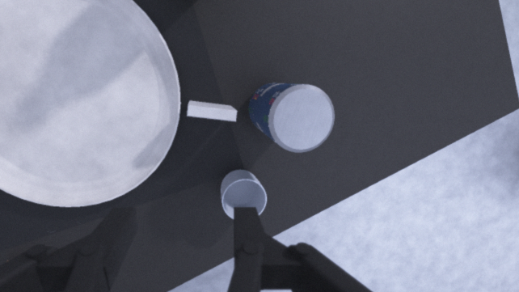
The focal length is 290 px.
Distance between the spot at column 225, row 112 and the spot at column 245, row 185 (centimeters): 13 cm
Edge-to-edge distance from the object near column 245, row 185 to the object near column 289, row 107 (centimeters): 6 cm
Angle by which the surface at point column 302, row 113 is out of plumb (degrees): 90 degrees
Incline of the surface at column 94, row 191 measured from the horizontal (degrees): 24 degrees
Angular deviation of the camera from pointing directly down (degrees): 17 degrees
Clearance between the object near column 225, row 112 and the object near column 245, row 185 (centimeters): 8 cm
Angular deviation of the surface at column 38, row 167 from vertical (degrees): 90 degrees
